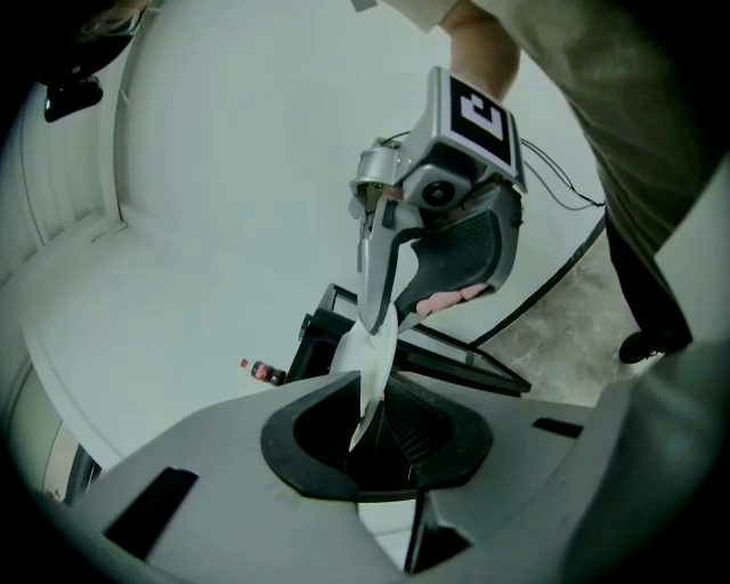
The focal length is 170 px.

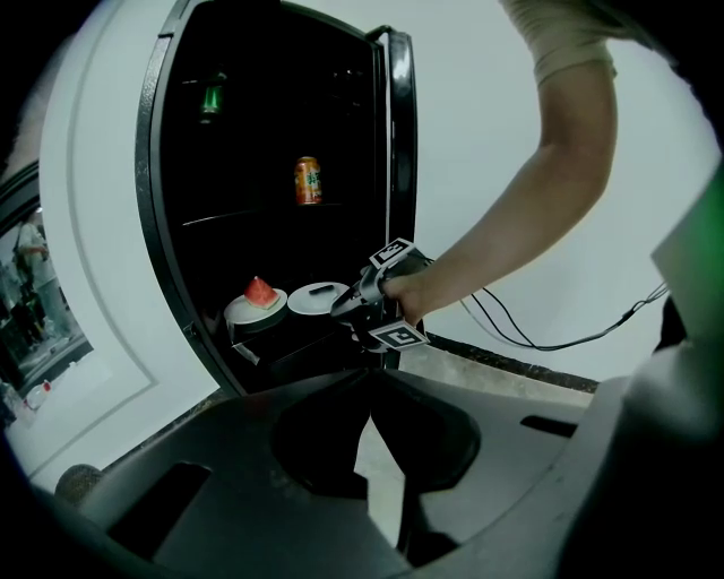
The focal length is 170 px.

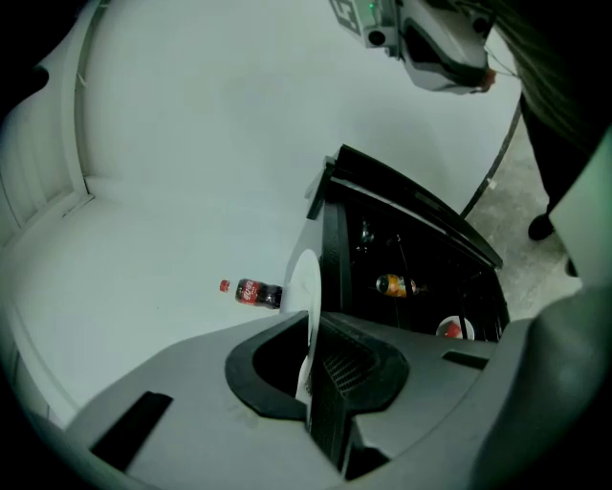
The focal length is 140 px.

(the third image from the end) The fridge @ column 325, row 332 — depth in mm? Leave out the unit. 376
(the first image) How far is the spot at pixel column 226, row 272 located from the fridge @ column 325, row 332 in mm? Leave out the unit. 772
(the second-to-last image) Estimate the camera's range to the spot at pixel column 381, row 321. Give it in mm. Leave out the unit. 195
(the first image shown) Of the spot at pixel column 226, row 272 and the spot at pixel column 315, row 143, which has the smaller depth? spot at pixel column 315, row 143
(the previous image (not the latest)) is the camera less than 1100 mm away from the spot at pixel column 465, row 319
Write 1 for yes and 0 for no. 1
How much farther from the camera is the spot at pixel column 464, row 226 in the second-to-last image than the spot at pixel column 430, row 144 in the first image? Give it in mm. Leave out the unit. 488
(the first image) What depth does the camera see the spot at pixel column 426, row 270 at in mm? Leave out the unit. 132
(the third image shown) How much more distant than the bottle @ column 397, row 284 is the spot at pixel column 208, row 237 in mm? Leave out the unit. 221
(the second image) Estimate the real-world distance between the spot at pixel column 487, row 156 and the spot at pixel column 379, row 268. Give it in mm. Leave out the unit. 587
